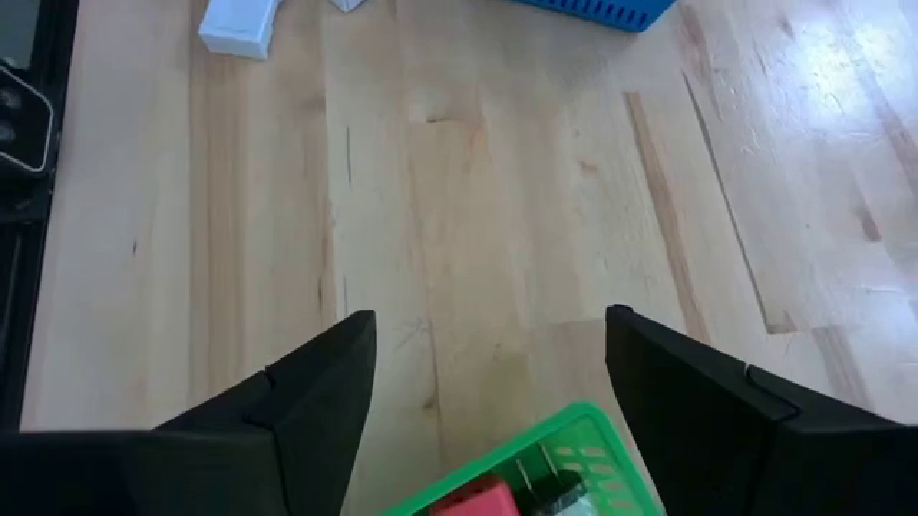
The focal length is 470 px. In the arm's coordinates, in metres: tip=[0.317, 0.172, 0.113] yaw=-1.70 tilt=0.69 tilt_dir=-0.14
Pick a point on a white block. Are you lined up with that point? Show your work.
White block: at (237, 23)
Spot straight below the gripper: (477, 374)
Gap right in the image ≈ -0.133 m
Gap up in the image ≈ 0.188 m
Image right, in the arm's axes = (cos(yaw), sin(yaw)) = (cos(-1.70), sin(-1.70)) = (-0.129, -0.992)
Image up, in the arm's axes = (-sin(yaw), cos(yaw)) = (0.992, -0.129)
Move = gap right × image right + gap up × image up = -0.133 × (-0.129, -0.992) + 0.188 × (0.992, -0.129) = (0.204, 0.108) m
Goal = tip + move = (0.317, 0.172) + (0.204, 0.108) = (0.521, 0.280) m
Distance to move = √(0.204² + 0.108²) = 0.231 m
Lined up (within 0.02 m)? 0.231 ≥ 0.02, so no
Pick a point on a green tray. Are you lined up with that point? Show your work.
Green tray: at (575, 436)
Spot straight below the gripper: (477, 374)
Gap right in the image ≈ 0.039 m
Gap up in the image ≈ -0.027 m
Image right, in the arm's axes = (cos(yaw), sin(yaw)) = (cos(-1.70), sin(-1.70)) = (-0.129, -0.992)
Image up, in the arm's axes = (-sin(yaw), cos(yaw)) = (0.992, -0.129)
Move = gap right × image right + gap up × image up = 0.039 × (-0.129, -0.992) + (-0.027) × (0.992, -0.129) = (-0.032, -0.035) m
Goal = tip + move = (0.317, 0.172) + (-0.032, -0.035) = (0.285, 0.137) m
Distance to move = √((-0.032)² + (-0.035)²) = 0.047 m
Lined up (within 0.02 m)? 0.047 ≥ 0.02, so no
